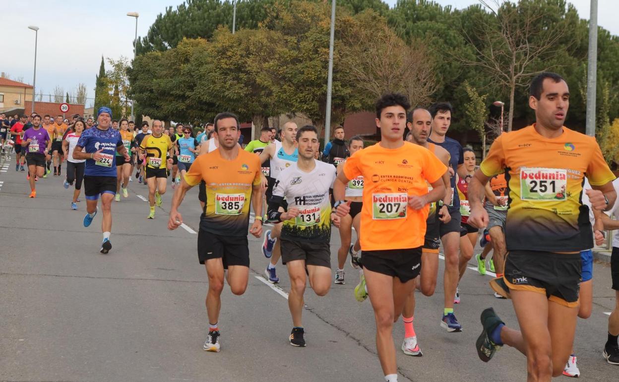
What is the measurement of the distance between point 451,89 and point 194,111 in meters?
19.3

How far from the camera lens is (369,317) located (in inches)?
302

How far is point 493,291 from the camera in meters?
9.51

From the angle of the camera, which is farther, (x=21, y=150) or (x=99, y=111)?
(x=21, y=150)

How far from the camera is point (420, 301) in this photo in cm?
864

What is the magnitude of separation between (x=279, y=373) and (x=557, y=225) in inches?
89.3

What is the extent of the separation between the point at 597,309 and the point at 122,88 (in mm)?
61614

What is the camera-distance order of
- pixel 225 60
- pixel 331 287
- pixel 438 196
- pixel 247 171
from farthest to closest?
pixel 225 60 → pixel 331 287 → pixel 247 171 → pixel 438 196

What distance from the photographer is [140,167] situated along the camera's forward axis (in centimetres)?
2802

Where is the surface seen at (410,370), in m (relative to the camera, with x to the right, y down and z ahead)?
(0.76, 1.35, 5.83)

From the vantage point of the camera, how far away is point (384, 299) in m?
5.08

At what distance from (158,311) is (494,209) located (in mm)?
3956

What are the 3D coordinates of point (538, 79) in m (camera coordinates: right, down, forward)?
(1.40, -0.68, 4.74)

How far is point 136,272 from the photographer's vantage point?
31.4 feet

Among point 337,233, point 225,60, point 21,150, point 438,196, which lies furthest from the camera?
point 225,60

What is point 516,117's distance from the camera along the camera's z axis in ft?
146

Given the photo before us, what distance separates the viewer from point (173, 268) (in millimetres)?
10039

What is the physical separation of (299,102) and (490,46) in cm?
971

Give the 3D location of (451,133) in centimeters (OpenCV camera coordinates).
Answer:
(924, -377, 5062)

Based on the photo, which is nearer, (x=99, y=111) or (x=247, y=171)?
(x=247, y=171)

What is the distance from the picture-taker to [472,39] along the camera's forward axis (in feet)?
153

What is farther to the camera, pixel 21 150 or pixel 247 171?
pixel 21 150

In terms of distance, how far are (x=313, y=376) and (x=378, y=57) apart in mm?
29946
